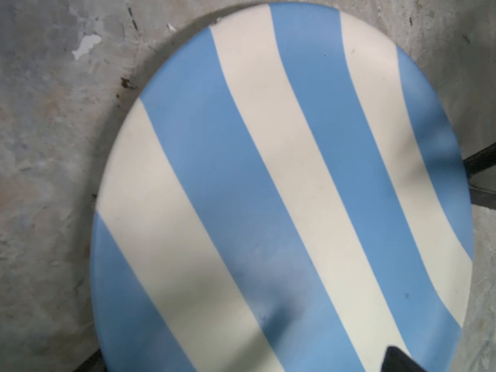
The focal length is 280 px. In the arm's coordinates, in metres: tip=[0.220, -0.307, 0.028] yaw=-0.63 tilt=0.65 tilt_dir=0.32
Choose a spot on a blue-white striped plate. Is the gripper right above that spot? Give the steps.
Blue-white striped plate: pixel (266, 203)
Spot straight below the gripper: (232, 342)
Gap right in the picture ~ 0.016 m
Gap up in the picture ~ 0.050 m
Picture right, in the arm's axes = (cos(yaw), sin(yaw)) = (cos(-0.63), sin(-0.63)) = (0.808, -0.589)
Picture up, in the arm's axes = (-sin(yaw), cos(yaw)) = (0.589, 0.808)
Move = gap right * picture right + gap up * picture up = 0.016 * (0.808, -0.589) + 0.050 * (0.589, 0.808) = (0.042, 0.031) m
Target = tip + move = (0.220, -0.307) + (0.042, 0.031) = (0.262, -0.276) m
Length of the move = sqrt(0.042**2 + 0.031**2) = 0.052 m
Lined up (within 0.02 m)? 0.052 >= 0.02, so no
